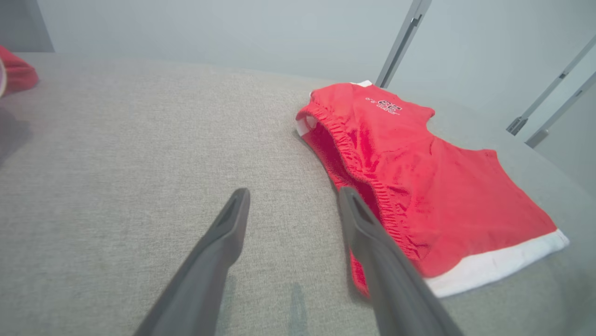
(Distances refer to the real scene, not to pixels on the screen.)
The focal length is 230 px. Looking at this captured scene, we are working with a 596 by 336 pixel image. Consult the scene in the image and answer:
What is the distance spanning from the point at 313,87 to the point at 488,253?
320 millimetres

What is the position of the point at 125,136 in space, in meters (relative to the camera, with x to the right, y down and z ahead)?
(-0.153, -0.037, 0.199)

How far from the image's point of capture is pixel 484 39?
790 millimetres

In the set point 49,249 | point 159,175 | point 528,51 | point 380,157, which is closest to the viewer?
point 49,249

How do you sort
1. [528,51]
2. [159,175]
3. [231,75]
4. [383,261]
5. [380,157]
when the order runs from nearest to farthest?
[383,261] < [159,175] < [380,157] < [231,75] < [528,51]

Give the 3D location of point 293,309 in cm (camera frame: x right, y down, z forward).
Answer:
(-0.3, 8.5, 14.7)

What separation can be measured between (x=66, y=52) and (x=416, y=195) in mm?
830

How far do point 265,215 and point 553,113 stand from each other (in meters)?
1.584

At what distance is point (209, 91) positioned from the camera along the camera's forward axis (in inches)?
11.43

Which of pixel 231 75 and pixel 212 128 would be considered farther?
pixel 231 75

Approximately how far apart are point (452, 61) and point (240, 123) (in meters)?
0.934

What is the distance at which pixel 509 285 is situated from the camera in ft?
0.674

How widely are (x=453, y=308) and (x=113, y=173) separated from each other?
286mm

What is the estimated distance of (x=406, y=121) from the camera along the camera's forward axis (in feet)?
1.120

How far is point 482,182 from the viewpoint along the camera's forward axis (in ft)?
0.932

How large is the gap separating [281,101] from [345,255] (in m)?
0.220

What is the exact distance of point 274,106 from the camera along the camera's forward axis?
0.297 meters

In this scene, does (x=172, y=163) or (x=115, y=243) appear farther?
(x=172, y=163)

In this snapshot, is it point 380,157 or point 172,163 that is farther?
point 380,157

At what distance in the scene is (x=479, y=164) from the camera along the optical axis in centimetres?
30.9

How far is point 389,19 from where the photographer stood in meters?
0.672

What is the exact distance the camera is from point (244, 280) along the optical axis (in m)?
0.149

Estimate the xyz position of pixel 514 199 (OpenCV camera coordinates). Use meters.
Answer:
(0.276, 0.026, 0.282)
